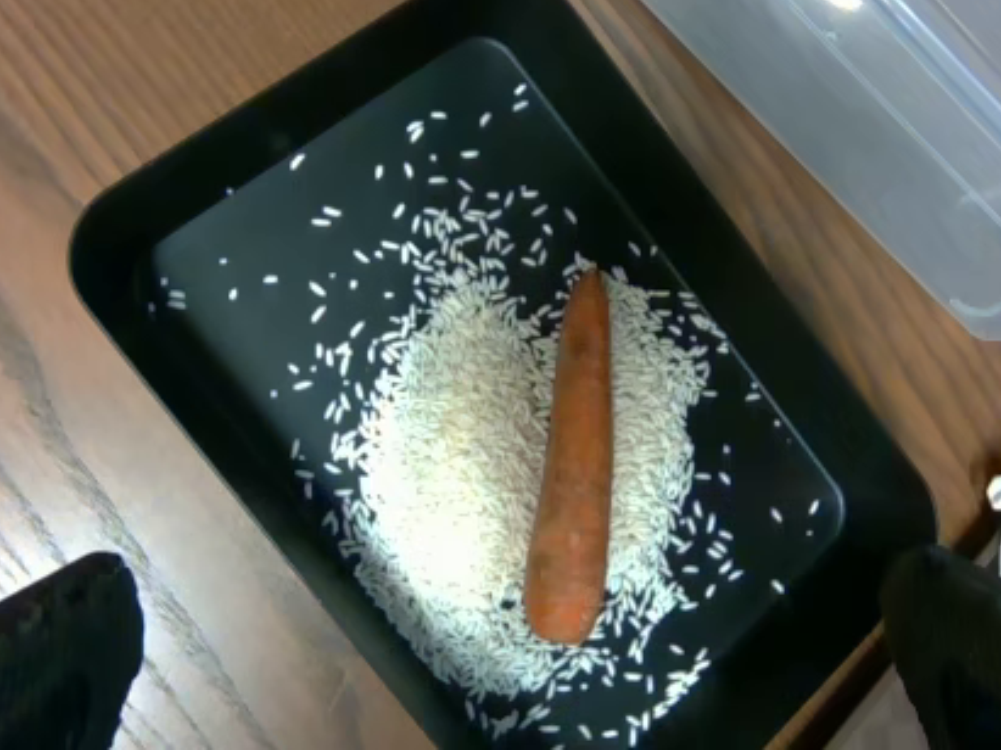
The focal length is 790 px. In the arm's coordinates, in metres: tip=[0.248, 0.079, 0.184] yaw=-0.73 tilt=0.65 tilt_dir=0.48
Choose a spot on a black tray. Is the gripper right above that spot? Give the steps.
Black tray: at (488, 32)
Where the gripper would land: (366, 483)
Error right in the image ≈ 0.041 m
Error up in the image ≈ 0.171 m
Image right, in the arm's axes = (cos(yaw), sin(yaw)) = (cos(-0.73), sin(-0.73)) = (0.745, -0.667)
Image up, in the arm's axes = (-sin(yaw), cos(yaw)) = (0.667, 0.745)
Move = error right * image right + error up * image up = 0.041 * (0.745, -0.667) + 0.171 * (0.667, 0.745) = (0.145, 0.100) m
Goal = tip + move = (0.248, 0.079) + (0.145, 0.100) = (0.393, 0.179) m
Length of the move = sqrt(0.145^2 + 0.100^2) = 0.176 m
Lined up (within 0.02 m)? 0.176 >= 0.02, so no
